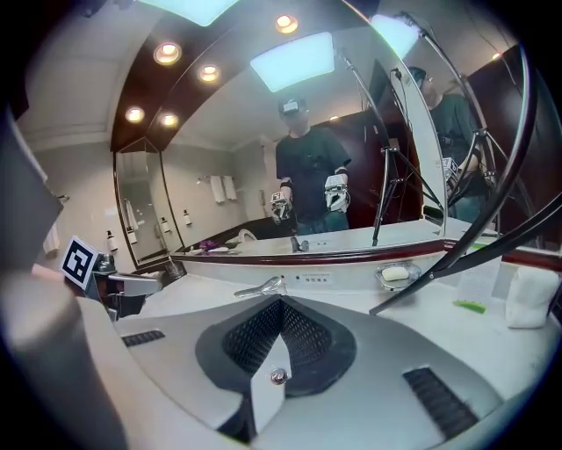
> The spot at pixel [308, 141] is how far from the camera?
It's 31.0 inches away.
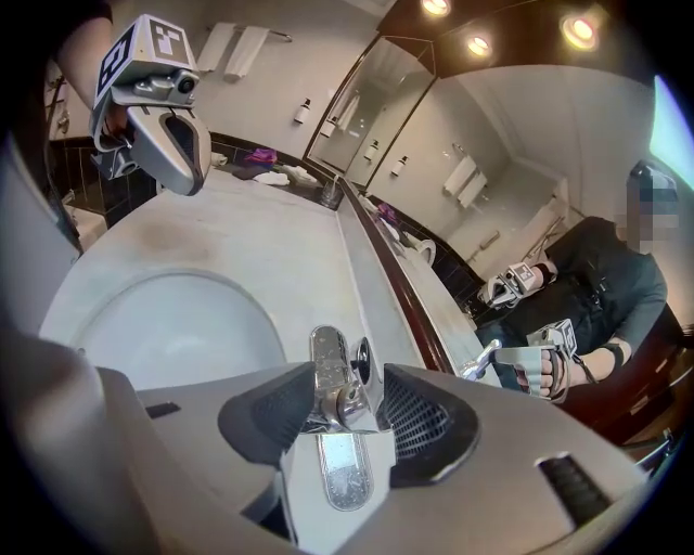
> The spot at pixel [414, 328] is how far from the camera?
It's 8.9 inches away.
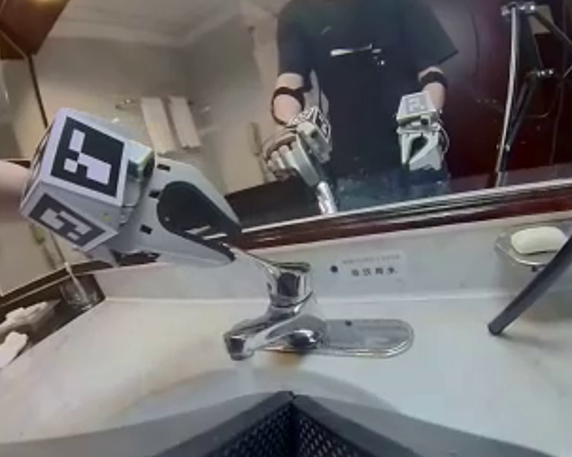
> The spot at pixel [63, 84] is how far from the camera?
It's 48.1 inches away.
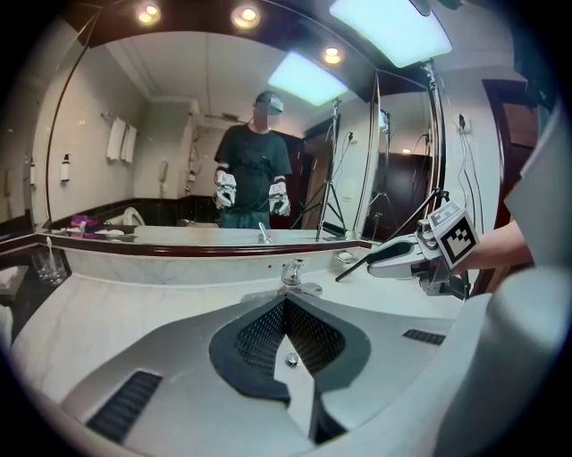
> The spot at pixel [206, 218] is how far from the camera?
It's 77.5 inches away.
